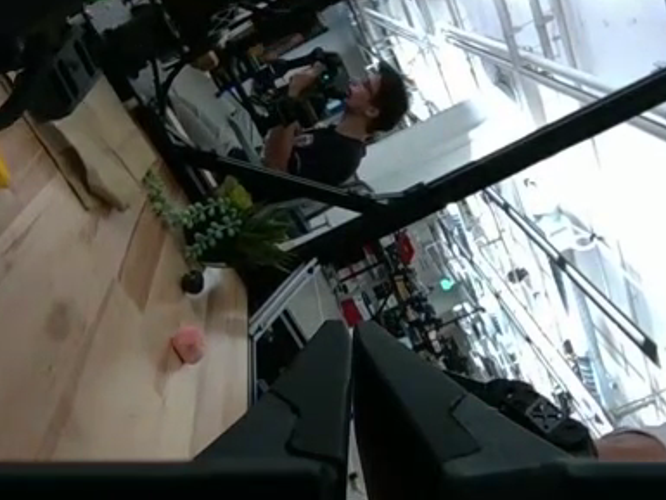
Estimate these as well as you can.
Estimate the extra distance from the camera to the point at (448, 339) compared with the point at (166, 206). Answer in cm. Roughly is fine. Format: JSON

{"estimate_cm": 391}

Estimate the extra distance from the camera to the point at (561, 353) compared with the point at (296, 275). Answer in cm. Roughly is fine. Format: JSON

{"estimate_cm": 368}

Tell me the distance from the camera to the point at (625, 96). Answer in cm. Roughly is fine. Format: JSON

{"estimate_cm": 76}

what is distance of the point at (320, 215) to the camera
Answer in cm. Roughly is fine. Format: JSON

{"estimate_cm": 82}

